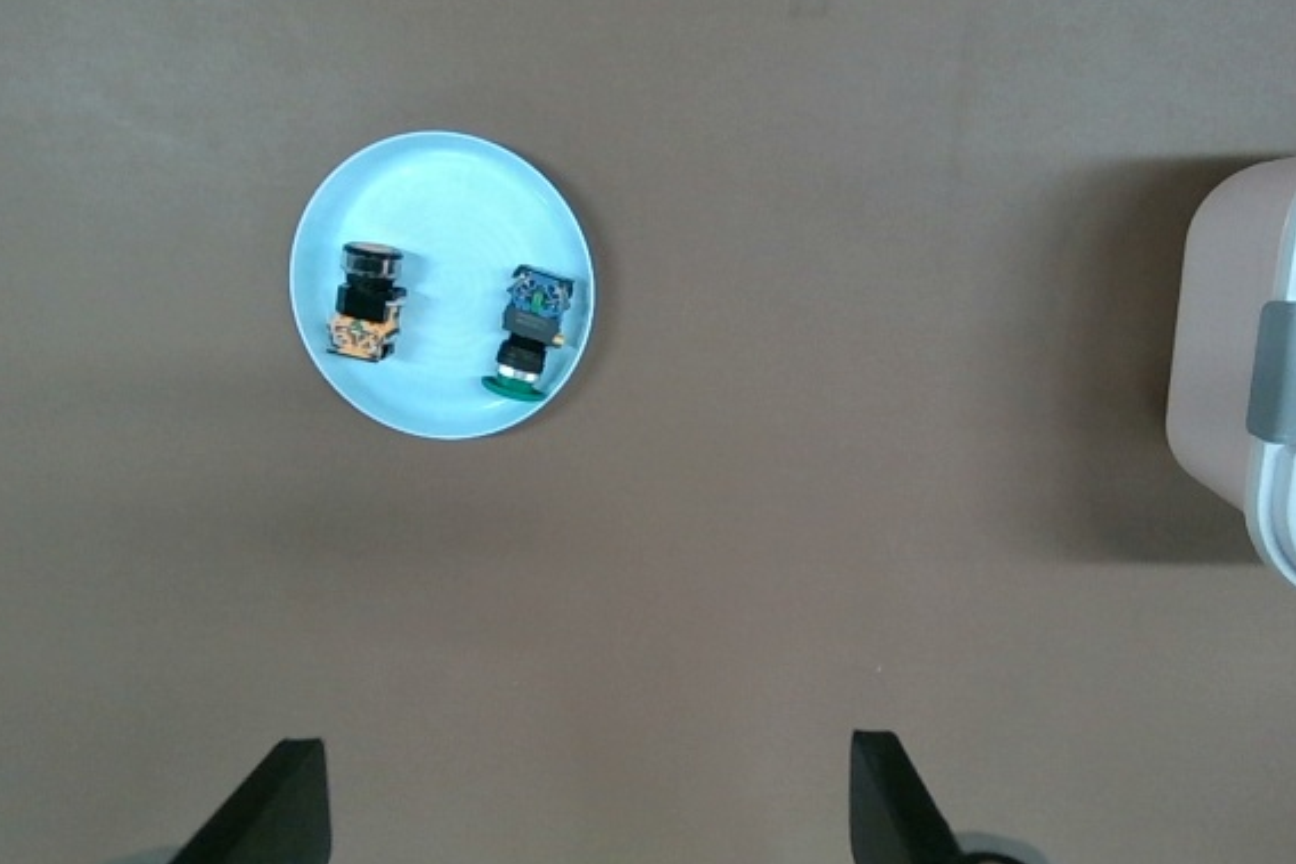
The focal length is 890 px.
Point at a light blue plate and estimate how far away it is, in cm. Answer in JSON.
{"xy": [468, 213], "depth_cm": 53.7}
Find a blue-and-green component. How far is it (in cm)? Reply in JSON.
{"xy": [539, 295], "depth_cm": 52.4}
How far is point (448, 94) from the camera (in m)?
0.527
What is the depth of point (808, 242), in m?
0.539
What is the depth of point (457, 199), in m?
0.535
